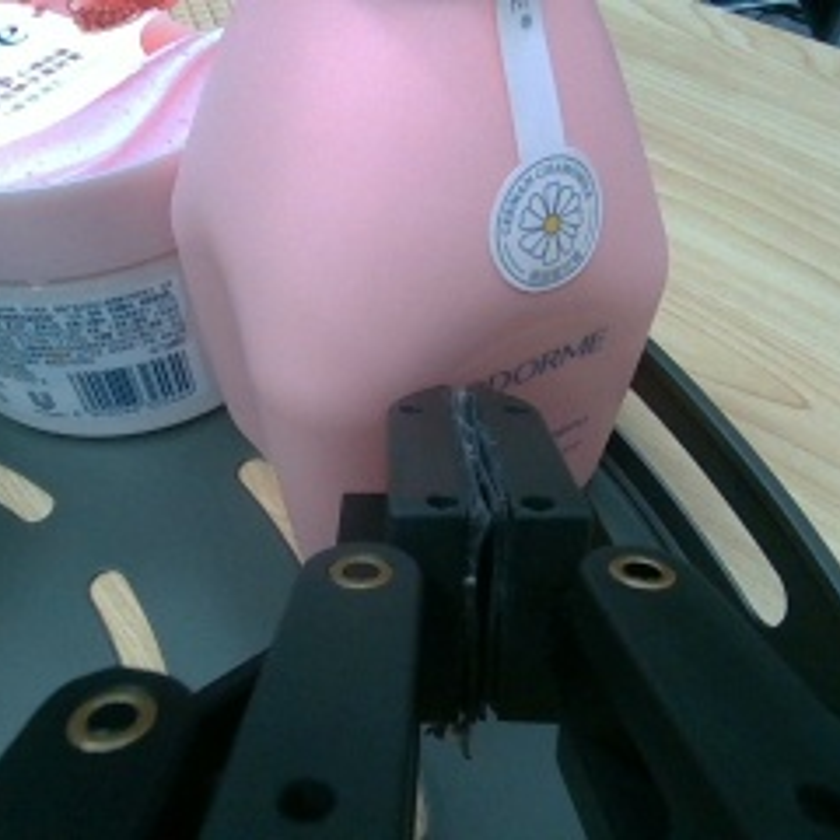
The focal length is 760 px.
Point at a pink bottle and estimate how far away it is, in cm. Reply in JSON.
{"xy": [421, 236], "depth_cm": 10.3}
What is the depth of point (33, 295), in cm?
14.2
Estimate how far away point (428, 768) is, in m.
0.13
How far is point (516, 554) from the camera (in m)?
0.07
